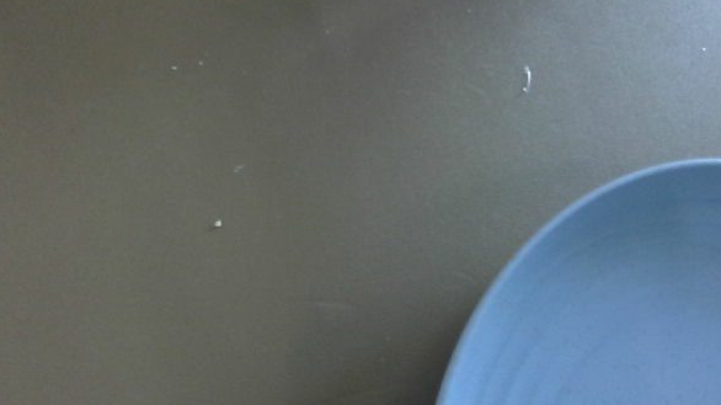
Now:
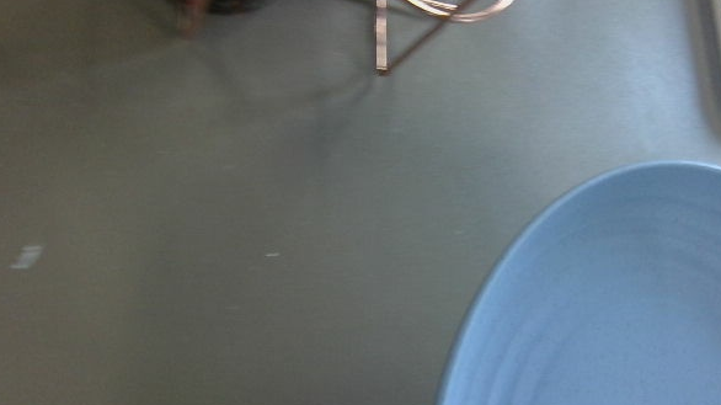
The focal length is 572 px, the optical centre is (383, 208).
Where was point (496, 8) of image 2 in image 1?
out of view
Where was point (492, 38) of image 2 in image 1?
out of view
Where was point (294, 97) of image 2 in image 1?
out of view
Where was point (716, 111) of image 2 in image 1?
out of view
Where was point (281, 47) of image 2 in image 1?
out of view
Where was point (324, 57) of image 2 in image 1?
out of view
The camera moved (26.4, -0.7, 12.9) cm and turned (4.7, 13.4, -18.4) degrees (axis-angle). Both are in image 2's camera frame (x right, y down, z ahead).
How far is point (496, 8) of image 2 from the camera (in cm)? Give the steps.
Match in image 1: out of view, so can't triangulate
Depth ≈ 30.4 cm
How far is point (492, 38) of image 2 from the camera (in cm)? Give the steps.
Match in image 1: out of view, so can't triangulate
Depth ≈ 29.9 cm
